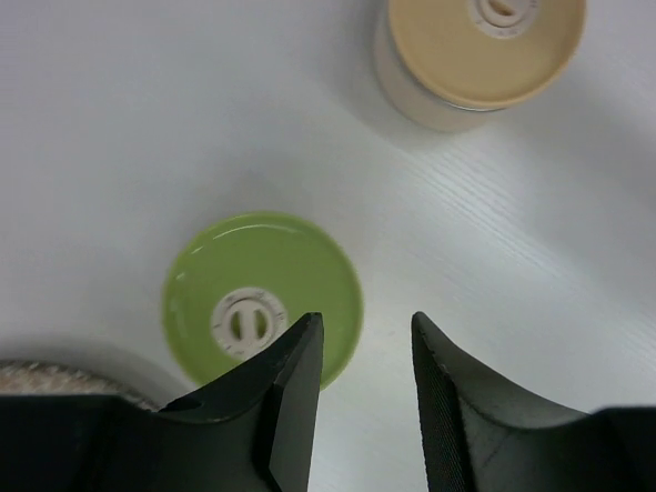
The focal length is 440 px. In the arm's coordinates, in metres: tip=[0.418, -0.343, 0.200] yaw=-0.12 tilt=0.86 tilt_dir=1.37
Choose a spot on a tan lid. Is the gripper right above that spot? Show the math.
Tan lid: at (484, 54)
Spot straight below the gripper: (350, 297)
Error right in the picture ≈ 0.079 m
Error up in the picture ≈ 0.139 m
Picture right, in the arm's axes = (cos(yaw), sin(yaw)) = (cos(-0.12), sin(-0.12)) = (0.993, -0.120)
Picture up, in the arm's axes = (-sin(yaw), cos(yaw)) = (0.120, 0.993)
Move = error right · picture right + error up · picture up = 0.079 · (0.993, -0.120) + 0.139 · (0.120, 0.993) = (0.095, 0.129) m
Goal = tip + move = (0.418, -0.343) + (0.095, 0.129) = (0.513, -0.214) m
Length of the move = √(0.095² + 0.129²) = 0.160 m
Lined up (within 0.02 m)? 0.160 ≥ 0.02, so no
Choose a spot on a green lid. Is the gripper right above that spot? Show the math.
Green lid: at (258, 271)
Spot straight below the gripper: (350, 297)
Error right in the picture ≈ -0.052 m
Error up in the picture ≈ 0.016 m
Picture right, in the arm's axes = (cos(yaw), sin(yaw)) = (cos(-0.12), sin(-0.12)) = (0.993, -0.120)
Picture up, in the arm's axes = (-sin(yaw), cos(yaw)) = (0.120, 0.993)
Move = error right · picture right + error up · picture up = -0.052 · (0.993, -0.120) + 0.016 · (0.120, 0.993) = (-0.050, 0.022) m
Goal = tip + move = (0.418, -0.343) + (-0.050, 0.022) = (0.368, -0.321) m
Length of the move = √((-0.050)² + 0.022²) = 0.055 m
Lined up (within 0.02 m)? 0.055 ≥ 0.02, so no
